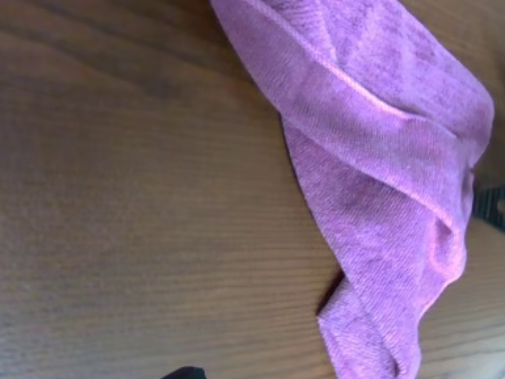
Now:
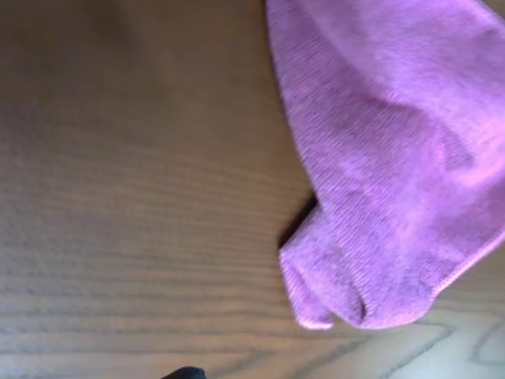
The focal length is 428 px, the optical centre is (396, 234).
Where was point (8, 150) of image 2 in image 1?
[138, 281]
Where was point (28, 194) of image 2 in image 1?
[155, 312]
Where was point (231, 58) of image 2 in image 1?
[283, 162]
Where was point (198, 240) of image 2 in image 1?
[285, 319]
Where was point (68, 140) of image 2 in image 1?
[177, 262]
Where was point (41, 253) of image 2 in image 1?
[171, 357]
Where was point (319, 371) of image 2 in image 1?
out of view
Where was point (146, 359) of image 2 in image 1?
out of view
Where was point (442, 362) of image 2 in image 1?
out of view
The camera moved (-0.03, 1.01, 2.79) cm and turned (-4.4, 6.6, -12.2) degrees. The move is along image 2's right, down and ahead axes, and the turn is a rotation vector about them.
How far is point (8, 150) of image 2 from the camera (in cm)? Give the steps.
Match in image 1: (138, 281)
Lens distortion: too large to triangulate
Depth by eye ≈ 15.5 cm
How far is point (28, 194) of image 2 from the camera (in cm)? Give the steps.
Match in image 1: (155, 312)
Lens distortion: too large to triangulate
Depth by eye ≈ 16.1 cm
